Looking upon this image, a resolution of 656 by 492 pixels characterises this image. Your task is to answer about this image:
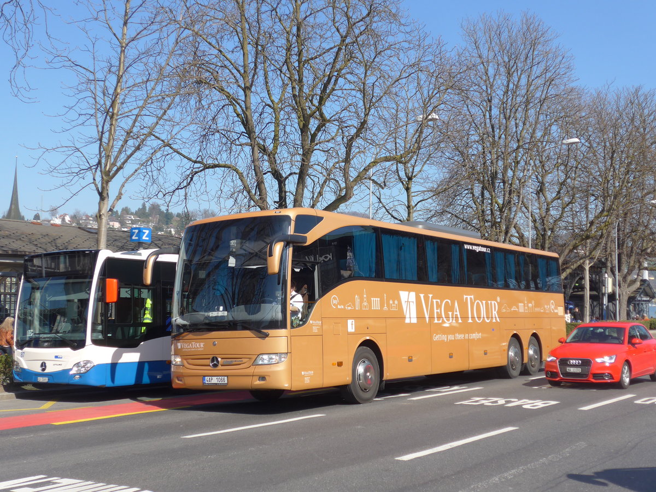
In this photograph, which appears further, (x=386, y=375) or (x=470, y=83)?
(x=470, y=83)

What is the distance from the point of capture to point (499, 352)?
61.0ft

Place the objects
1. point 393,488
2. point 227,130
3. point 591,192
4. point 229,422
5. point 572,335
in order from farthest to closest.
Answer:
point 591,192 → point 227,130 → point 572,335 → point 229,422 → point 393,488

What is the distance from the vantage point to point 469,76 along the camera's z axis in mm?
23938

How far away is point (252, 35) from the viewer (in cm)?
2019

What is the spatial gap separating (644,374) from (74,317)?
13543 millimetres

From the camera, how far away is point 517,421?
1069 cm

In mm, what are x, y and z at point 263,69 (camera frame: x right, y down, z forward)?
(-1926, -5304, 20406)

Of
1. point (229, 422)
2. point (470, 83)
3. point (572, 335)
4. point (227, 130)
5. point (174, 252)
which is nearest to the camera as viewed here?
point (229, 422)

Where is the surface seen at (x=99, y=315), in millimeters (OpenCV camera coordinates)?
(-4686, 1417, 13938)

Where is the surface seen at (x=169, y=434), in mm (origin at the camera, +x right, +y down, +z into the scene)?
(-2221, 2641, 9516)

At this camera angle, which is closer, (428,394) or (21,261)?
(428,394)

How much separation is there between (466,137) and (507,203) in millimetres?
7110

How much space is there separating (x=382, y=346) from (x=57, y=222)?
29907 millimetres

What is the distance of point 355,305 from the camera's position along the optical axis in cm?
1298

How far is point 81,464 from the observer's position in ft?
24.2

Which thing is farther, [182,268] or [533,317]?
[533,317]

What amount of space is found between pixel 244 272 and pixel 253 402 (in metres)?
3.78

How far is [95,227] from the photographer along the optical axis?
33812 millimetres

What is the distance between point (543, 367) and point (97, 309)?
1441 cm

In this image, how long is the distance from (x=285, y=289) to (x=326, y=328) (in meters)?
1.29

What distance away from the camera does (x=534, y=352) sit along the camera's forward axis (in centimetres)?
2061

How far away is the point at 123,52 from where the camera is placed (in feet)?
56.5
